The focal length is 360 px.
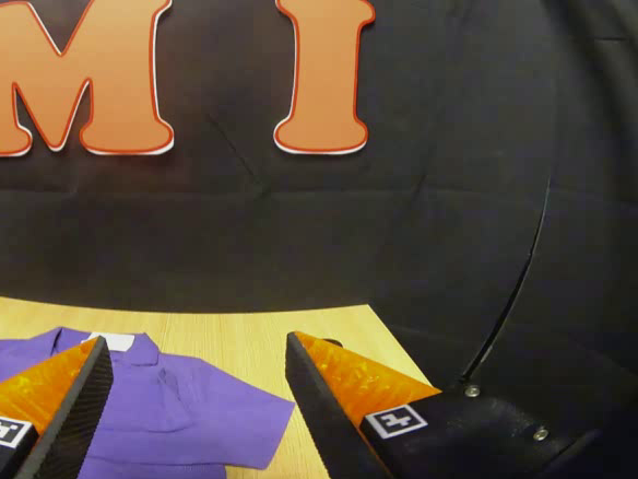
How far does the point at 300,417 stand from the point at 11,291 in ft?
2.125

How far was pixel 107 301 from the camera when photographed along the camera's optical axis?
2.010ft

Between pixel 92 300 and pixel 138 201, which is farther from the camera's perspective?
pixel 92 300

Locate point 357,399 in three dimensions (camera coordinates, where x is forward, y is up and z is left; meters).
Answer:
(0.105, -0.059, -0.017)

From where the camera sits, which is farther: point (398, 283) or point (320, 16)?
point (398, 283)

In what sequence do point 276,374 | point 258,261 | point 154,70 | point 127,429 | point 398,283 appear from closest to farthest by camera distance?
point 127,429, point 154,70, point 276,374, point 258,261, point 398,283

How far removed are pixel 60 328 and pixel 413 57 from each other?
0.840m

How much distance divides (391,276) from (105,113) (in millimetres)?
654

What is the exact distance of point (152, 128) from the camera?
0.447 meters

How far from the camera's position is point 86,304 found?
1.977ft

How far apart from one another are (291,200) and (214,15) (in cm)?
35.7

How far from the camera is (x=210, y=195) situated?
0.540 m

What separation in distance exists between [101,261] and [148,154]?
0.855 ft

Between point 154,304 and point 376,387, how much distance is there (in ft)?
2.122

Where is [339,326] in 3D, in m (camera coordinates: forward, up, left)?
(0.731, -0.206, -0.053)

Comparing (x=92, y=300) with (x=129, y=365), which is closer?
(x=129, y=365)

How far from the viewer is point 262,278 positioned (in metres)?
0.674

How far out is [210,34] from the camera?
40.4 cm

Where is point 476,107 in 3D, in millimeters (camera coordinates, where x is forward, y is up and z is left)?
(598, 260, -333)

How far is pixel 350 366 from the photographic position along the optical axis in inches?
5.01

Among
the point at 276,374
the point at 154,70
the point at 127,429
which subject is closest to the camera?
the point at 127,429

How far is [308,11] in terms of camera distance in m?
0.426

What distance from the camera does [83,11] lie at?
31.9cm
